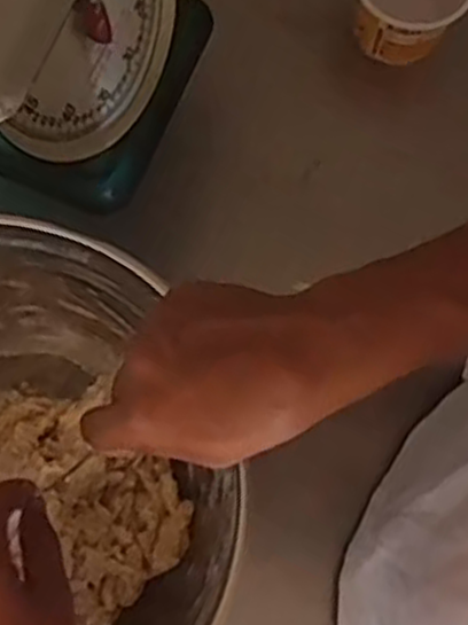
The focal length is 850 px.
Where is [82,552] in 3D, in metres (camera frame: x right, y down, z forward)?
(-0.094, 0.147, 0.541)

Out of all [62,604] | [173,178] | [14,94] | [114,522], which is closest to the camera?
[14,94]

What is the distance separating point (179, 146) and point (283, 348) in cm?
38.0

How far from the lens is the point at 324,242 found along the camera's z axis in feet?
2.49

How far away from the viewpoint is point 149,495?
0.57 metres

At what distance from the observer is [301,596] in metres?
0.82

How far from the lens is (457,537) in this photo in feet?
1.39

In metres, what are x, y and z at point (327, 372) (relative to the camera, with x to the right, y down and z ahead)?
(0.042, 0.026, 0.389)

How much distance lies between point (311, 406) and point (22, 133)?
302mm

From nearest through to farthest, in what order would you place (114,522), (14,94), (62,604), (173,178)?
(14,94), (62,604), (114,522), (173,178)

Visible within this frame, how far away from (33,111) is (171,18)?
0.574ft

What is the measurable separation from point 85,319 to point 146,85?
0.20 m

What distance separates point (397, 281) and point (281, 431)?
0.09 meters

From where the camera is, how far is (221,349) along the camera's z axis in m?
0.39

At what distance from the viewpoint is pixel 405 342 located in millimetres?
387

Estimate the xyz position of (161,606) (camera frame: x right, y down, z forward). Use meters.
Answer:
(-0.048, 0.192, 0.580)

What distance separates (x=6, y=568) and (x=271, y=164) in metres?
0.45

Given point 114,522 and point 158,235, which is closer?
point 114,522

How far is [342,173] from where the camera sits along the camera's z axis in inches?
29.84

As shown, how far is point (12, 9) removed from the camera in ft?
1.22

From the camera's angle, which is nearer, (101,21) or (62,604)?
(62,604)

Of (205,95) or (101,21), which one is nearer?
(101,21)

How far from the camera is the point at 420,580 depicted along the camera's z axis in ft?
1.45
